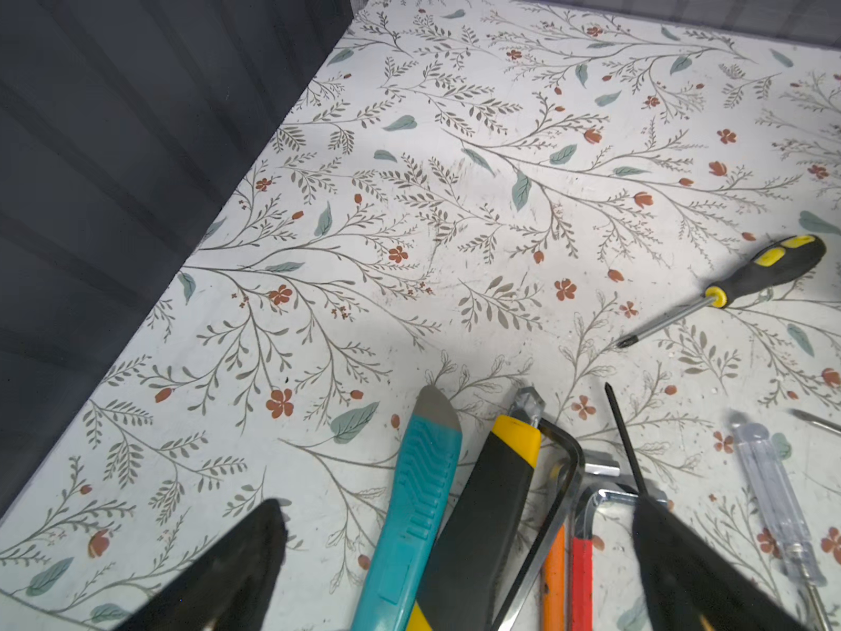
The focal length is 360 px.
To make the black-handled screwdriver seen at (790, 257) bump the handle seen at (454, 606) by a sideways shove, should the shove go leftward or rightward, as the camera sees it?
leftward
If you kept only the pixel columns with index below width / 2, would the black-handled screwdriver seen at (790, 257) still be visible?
no
